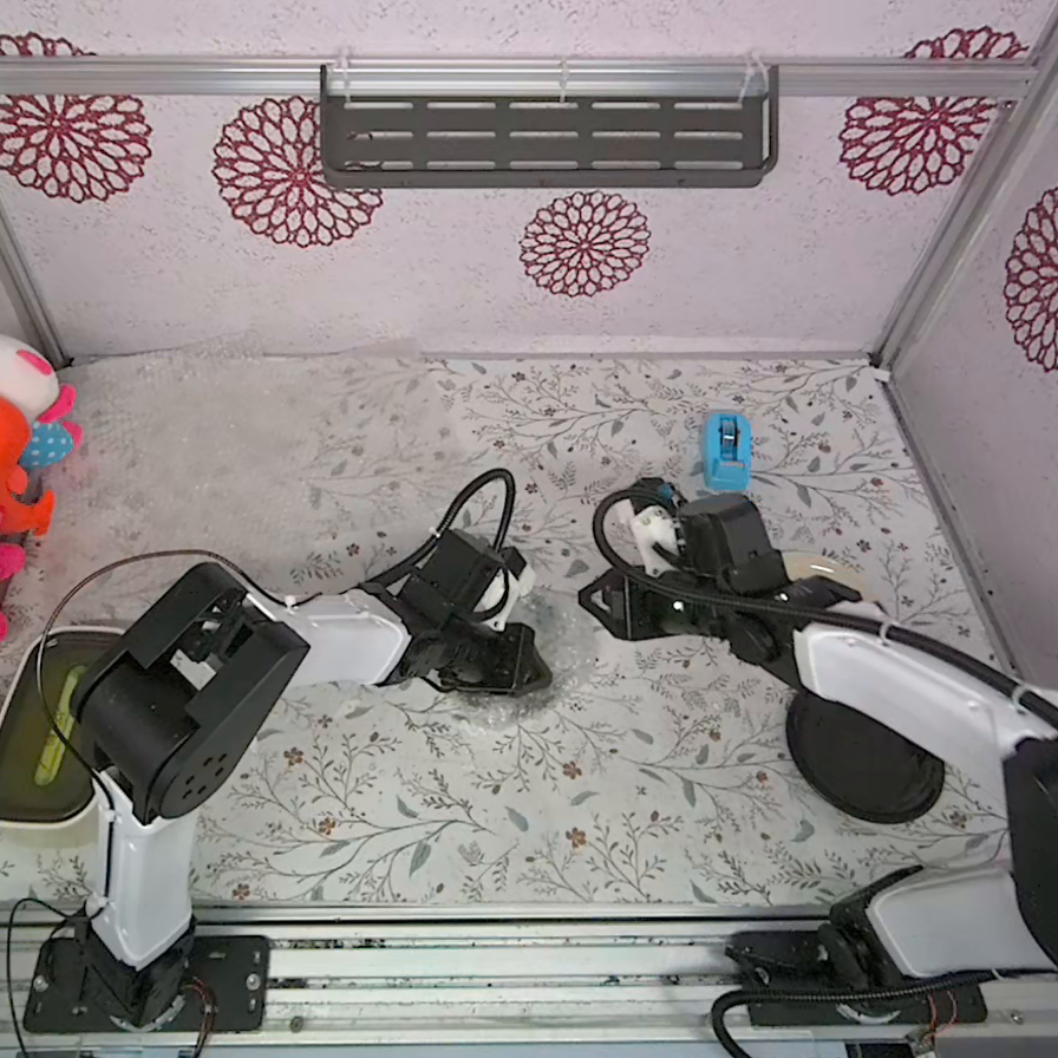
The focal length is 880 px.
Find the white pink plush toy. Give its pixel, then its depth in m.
(7, 366), 0.961 m
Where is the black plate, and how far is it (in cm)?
(854, 784), 84.2 cm
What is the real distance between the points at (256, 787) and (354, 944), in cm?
17.1
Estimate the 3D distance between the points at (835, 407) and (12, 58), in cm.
109.2
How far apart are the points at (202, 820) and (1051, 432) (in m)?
0.988
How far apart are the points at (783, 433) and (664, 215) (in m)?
0.328
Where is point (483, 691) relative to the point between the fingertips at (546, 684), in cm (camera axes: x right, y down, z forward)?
-7.0, -1.4, -7.7
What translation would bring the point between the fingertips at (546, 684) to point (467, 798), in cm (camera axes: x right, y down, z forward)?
-8.5, 9.5, -6.1
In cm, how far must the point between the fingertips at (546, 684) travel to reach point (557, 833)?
14.5
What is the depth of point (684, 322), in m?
1.255
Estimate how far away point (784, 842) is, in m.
0.834
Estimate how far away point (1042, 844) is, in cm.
45.1
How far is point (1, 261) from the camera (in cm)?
112.2
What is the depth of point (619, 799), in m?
0.861
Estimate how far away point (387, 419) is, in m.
1.180
